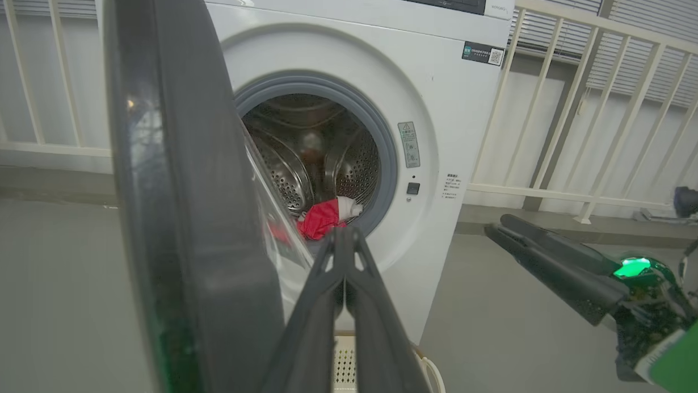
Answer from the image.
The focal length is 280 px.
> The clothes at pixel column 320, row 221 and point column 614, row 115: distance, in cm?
187.1 centimeters
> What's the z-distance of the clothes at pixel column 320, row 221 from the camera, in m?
0.582 meters
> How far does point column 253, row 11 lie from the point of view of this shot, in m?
0.389 meters
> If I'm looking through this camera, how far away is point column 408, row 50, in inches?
16.5 inches
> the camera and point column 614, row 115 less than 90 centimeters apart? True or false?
false
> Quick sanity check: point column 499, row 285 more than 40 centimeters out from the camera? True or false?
true
